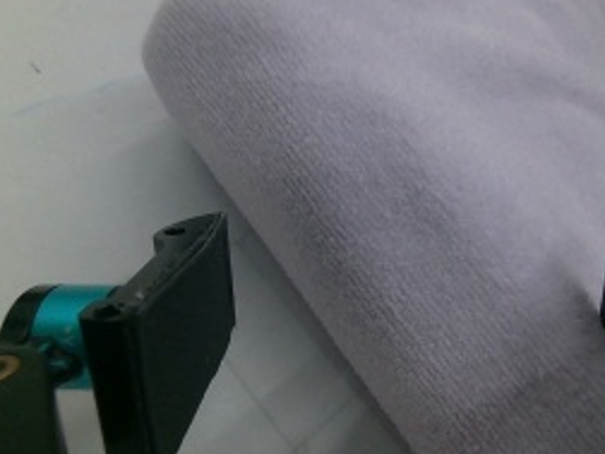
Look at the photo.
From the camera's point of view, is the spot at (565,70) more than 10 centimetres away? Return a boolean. true
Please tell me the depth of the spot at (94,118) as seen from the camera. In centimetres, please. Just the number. 14.4
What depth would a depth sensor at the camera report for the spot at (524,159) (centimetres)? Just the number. 10.9
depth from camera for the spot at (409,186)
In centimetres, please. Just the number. 9.7
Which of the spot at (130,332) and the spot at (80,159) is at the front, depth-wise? spot at (130,332)
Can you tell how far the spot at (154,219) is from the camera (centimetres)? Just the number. 13.2
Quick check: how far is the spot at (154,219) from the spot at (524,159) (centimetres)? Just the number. 8.8
